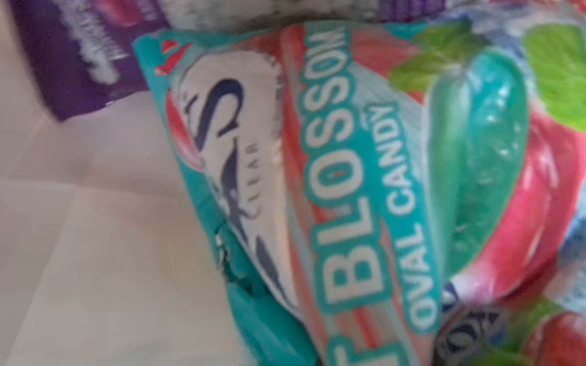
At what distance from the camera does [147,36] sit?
0.114m

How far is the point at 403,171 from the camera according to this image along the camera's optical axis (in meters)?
0.076

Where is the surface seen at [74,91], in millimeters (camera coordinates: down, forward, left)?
(-30, 155, 70)

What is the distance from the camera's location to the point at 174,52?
0.107 metres

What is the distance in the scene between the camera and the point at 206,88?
0.098 meters

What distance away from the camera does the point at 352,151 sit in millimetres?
78

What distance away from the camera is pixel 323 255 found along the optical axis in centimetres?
7.5

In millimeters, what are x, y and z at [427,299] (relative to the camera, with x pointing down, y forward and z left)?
(18, 72, -23)

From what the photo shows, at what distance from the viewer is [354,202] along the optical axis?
76mm

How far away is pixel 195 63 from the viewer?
101 millimetres

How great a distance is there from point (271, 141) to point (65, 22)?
0.090 metres

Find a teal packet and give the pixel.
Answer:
(429, 174)
